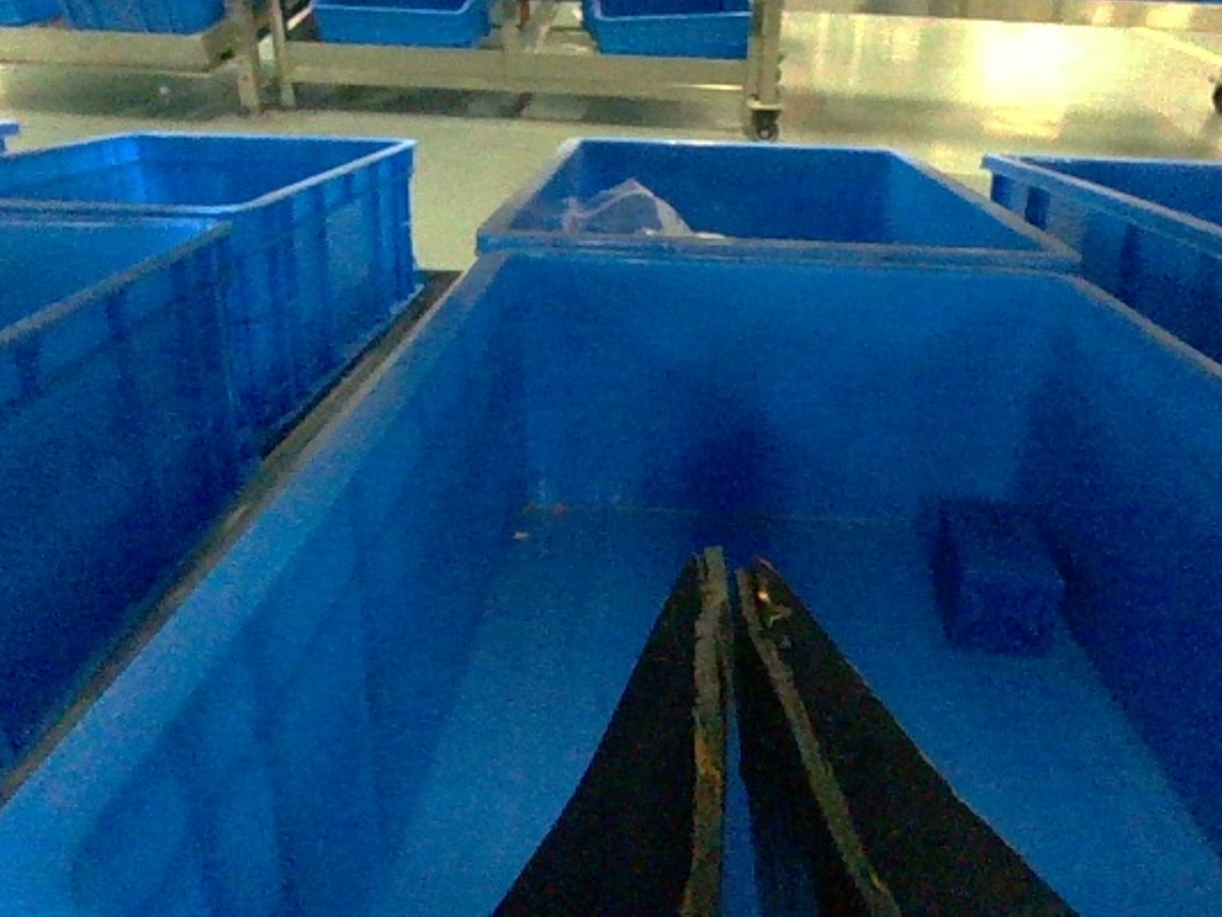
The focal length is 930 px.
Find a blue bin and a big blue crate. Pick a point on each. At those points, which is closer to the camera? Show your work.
Blue bin: at (959, 228), depth ≈ 70.5 cm
Big blue crate: at (67, 457), depth ≈ 39.8 cm
Comparison: 39.8 < 70.5
Closer: big blue crate
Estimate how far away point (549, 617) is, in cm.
45.9
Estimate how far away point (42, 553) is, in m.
0.381
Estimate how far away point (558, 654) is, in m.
0.433
